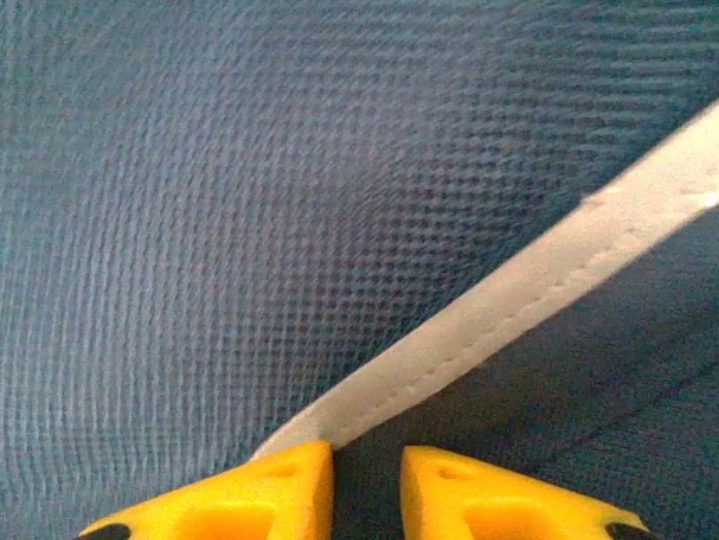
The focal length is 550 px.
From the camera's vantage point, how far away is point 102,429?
9.6 cm

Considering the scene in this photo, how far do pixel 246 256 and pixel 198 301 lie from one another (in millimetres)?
12

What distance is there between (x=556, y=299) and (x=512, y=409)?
0.069 ft

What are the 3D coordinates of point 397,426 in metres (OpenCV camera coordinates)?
(0.006, 0.025, 0.087)

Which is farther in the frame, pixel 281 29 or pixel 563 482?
pixel 563 482

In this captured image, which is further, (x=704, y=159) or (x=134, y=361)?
(x=134, y=361)

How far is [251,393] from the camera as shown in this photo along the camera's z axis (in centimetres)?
8.9

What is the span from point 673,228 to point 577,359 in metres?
0.02

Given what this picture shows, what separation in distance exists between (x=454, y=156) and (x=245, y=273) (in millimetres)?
35

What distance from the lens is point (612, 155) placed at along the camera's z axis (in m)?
0.07

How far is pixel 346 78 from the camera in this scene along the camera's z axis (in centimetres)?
7.3

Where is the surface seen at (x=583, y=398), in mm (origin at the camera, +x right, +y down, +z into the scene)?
(35, 20, 86)

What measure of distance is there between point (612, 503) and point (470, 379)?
0.120 ft

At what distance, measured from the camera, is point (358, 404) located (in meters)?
0.08

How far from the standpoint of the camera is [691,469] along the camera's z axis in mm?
88

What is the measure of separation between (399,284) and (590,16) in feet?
0.14

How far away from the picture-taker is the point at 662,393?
0.279 feet

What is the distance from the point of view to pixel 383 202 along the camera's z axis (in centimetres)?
7.7

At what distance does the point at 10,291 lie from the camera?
9.0 centimetres

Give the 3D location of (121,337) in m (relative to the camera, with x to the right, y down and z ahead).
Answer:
(-0.039, 0.011, 0.090)

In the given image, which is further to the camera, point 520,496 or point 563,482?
point 563,482
